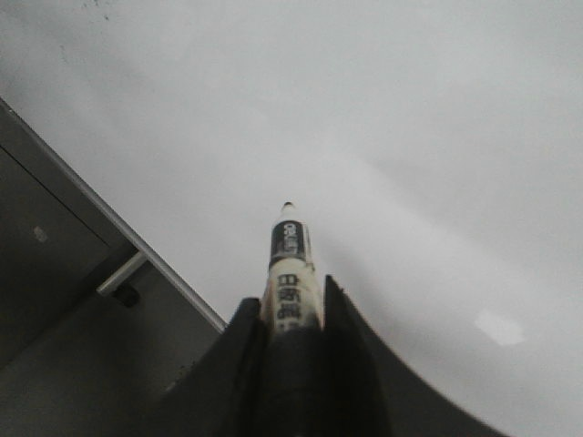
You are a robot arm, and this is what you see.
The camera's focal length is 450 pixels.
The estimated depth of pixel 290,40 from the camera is 11.3 inches.
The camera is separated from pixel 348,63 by 10.4 inches.
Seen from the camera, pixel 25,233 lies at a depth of 40.0 inches.
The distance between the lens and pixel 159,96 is 15.7 inches.
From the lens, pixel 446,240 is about 10.0 inches away.
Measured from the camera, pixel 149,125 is 16.7 inches away.
